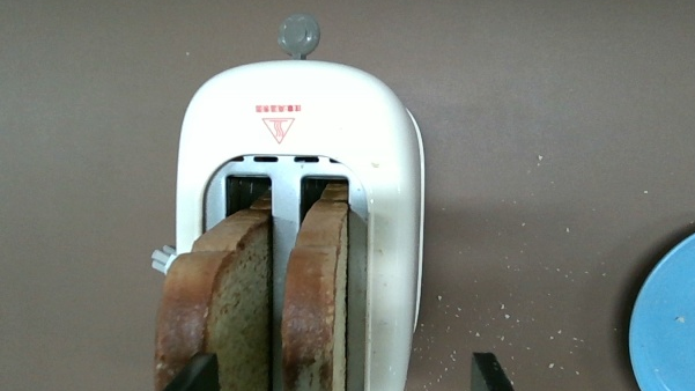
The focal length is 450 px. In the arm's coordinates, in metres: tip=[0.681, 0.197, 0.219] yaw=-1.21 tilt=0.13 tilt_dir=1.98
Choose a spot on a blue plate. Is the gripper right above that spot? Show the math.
Blue plate: at (685, 325)
Spot straight below the gripper: (370, 305)
Gap right in the image ≈ 0.233 m
Gap up in the image ≈ -0.066 m
Image right, in the arm's axes = (cos(yaw), sin(yaw)) = (cos(-1.21), sin(-1.21)) = (0.353, -0.936)
Image up, in the arm's axes = (-sin(yaw), cos(yaw)) = (0.936, 0.353)
Move = gap right × image right + gap up × image up = 0.233 × (0.353, -0.936) + (-0.066) × (0.936, 0.353) = (0.020, -0.241) m
Target = tip + move = (0.681, 0.197) + (0.020, -0.241) = (0.701, -0.044) m
Length of the move = √(0.020² + (-0.241)²) = 0.242 m
Lined up (within 0.02 m)? 0.242 ≥ 0.02, so no
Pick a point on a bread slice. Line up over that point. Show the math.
Bread slice: at (315, 302)
Spot straight below the gripper: (370, 305)
Gap right in the image ≈ -0.010 m
Gap up in the image ≈ 0.025 m
Image right, in the arm's axes = (cos(yaw), sin(yaw)) = (cos(-1.21), sin(-1.21)) = (0.353, -0.936)
Image up, in the arm's axes = (-sin(yaw), cos(yaw)) = (0.936, 0.353)
Move = gap right × image right + gap up × image up = -0.010 × (0.353, -0.936) + 0.025 × (0.936, 0.353) = (0.020, 0.018) m
Target = tip + move = (0.681, 0.197) + (0.020, 0.018) = (0.701, 0.215) m
Length of the move = √(0.020² + 0.018²) = 0.027 m
Lined up to begin with (within 0.02 m)? 0.027 ≥ 0.02, so no
